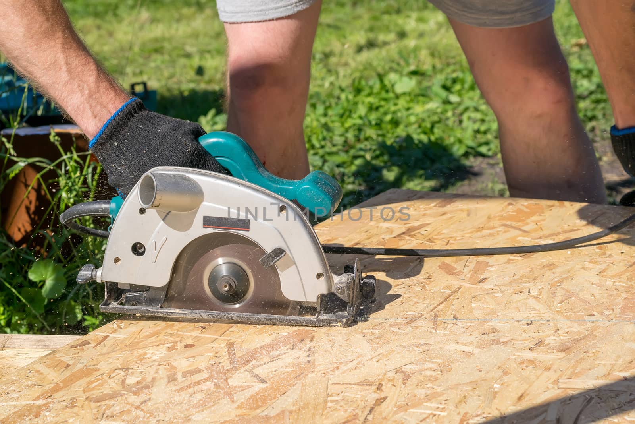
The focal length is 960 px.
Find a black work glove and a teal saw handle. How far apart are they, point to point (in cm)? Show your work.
Black work glove: pixel (148, 145), depth: about 113.4 cm
Teal saw handle: pixel (254, 173), depth: about 114.8 cm
Difference in the image plane: about 12.9 cm
Depth difference = 114.8 - 113.4 = 1.4 cm
Total distance = sqrt(difference in the image plane^2 + depth difference^2) = sqrt(12.9^2 + 1.4^2) = 13.0 cm
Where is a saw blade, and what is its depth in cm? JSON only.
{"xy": [226, 279], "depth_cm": 113.7}
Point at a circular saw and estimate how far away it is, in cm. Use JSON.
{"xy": [224, 246], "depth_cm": 113.9}
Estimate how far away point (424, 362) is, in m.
1.071
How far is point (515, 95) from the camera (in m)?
1.600
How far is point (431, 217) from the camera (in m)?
1.537
